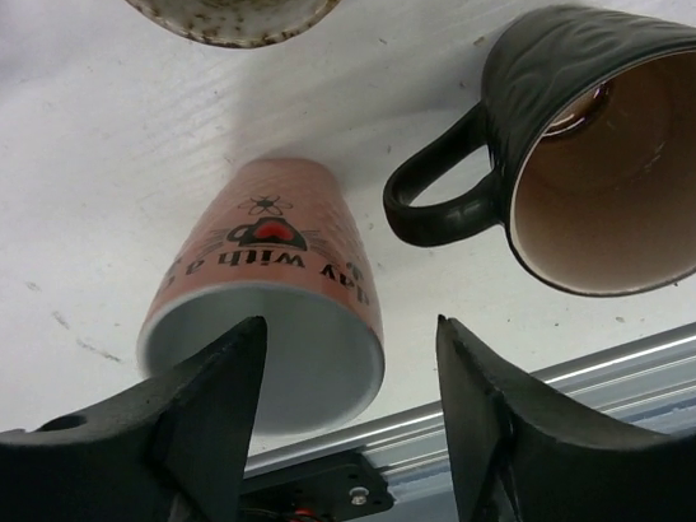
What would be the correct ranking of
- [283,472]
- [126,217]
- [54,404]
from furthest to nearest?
[283,472] → [54,404] → [126,217]

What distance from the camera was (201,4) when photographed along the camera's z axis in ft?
0.448

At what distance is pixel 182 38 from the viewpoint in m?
0.167

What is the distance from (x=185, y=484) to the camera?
0.086 m

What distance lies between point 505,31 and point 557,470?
0.487 feet

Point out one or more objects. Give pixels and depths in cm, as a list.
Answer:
- desk (87, 147): 19.2 cm
- dark mug (621, 147): 15.9 cm

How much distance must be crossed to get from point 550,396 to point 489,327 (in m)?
0.173

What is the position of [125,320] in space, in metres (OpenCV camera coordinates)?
(-0.110, 0.029, 0.250)

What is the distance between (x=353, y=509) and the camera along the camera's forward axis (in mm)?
355

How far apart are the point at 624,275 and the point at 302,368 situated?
0.331 feet

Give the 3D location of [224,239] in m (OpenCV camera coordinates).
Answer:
(-0.032, -0.005, 0.132)

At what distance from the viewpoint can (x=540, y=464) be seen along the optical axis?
0.067 meters

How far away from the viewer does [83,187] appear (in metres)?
0.203

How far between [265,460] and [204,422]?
253mm

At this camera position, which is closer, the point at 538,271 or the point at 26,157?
the point at 538,271

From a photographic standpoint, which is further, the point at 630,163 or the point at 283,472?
the point at 283,472

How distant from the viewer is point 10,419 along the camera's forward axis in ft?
0.988

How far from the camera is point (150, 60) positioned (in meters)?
0.172
